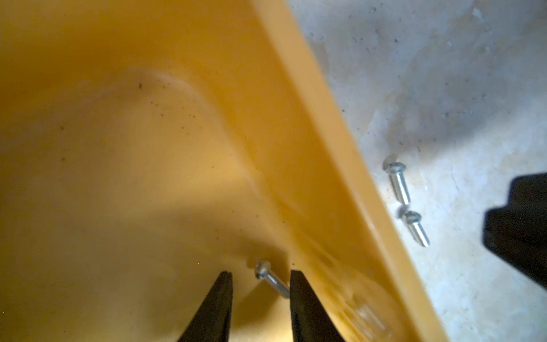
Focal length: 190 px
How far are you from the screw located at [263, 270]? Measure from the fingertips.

7 millimetres.

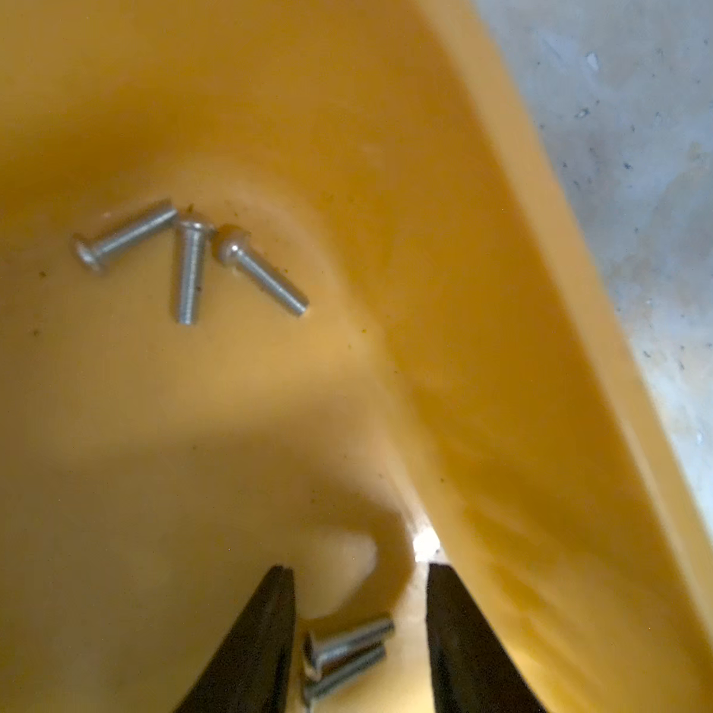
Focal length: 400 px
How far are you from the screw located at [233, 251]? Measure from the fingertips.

82 millimetres.

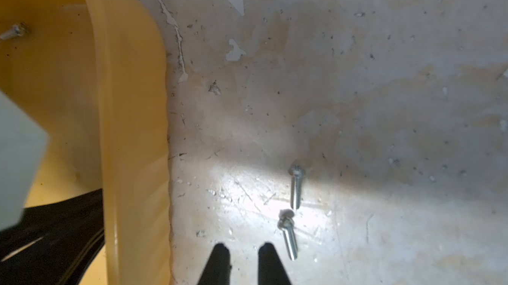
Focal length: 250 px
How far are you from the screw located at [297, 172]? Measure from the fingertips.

64 millimetres.

